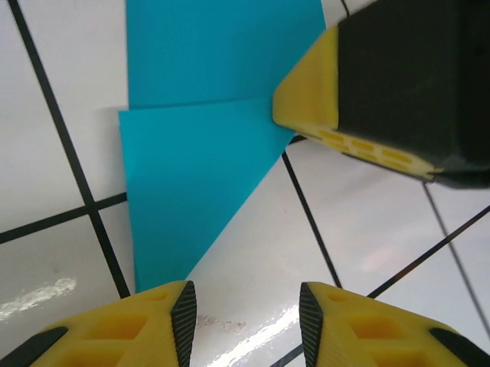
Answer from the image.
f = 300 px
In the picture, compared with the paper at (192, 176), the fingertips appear lower.
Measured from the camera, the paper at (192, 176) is 5 inches away.
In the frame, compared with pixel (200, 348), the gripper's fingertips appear higher.
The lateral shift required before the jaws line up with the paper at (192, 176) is 1 inch to the left.
